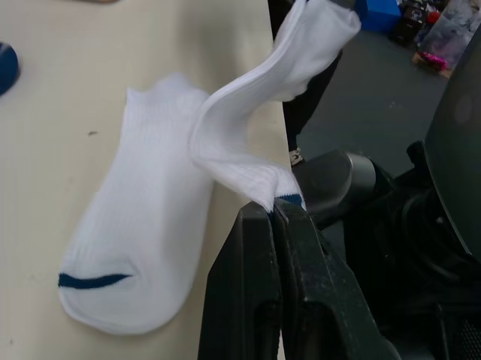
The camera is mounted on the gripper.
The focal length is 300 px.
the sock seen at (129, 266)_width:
8 cm
